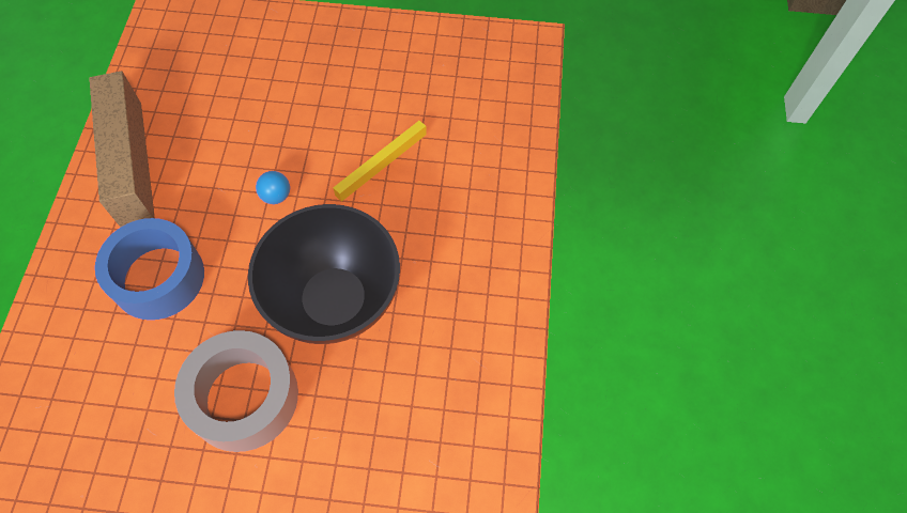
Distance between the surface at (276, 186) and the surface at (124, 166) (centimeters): 17
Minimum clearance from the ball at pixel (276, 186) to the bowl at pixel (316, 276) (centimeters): 7
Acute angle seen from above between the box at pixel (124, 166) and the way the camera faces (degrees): 17
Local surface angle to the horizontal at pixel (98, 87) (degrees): 0
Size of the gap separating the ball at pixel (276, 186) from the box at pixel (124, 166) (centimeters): 12
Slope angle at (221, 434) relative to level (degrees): 0
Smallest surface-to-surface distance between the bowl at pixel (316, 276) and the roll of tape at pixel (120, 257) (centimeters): 7
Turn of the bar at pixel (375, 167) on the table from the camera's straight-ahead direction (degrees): 44
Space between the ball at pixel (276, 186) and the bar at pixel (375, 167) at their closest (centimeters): 5
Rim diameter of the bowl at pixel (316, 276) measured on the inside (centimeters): 15
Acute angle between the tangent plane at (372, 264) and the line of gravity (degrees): 37
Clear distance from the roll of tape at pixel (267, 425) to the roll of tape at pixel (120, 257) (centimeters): 7
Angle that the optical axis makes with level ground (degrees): 64
